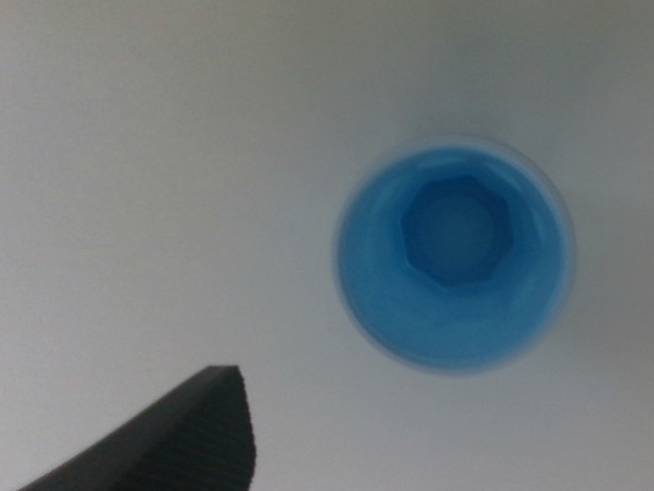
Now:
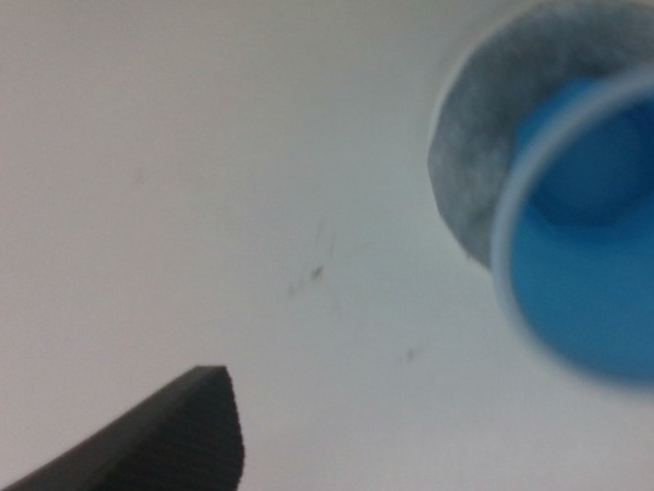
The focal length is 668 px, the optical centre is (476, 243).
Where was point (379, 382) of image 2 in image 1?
out of view
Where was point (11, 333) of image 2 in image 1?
out of view
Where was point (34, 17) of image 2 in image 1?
[596, 475]
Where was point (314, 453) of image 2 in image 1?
out of view
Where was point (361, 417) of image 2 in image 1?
out of view
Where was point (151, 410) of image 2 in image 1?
on the gripper
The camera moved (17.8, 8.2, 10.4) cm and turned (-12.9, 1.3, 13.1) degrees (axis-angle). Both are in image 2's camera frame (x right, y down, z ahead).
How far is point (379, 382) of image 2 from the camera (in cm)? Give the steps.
Match in image 1: out of view, so can't triangulate
Depth by eye ≈ 23.0 cm
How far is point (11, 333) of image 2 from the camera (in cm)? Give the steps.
Match in image 1: out of view, so can't triangulate
Depth by eye ≈ 21.8 cm
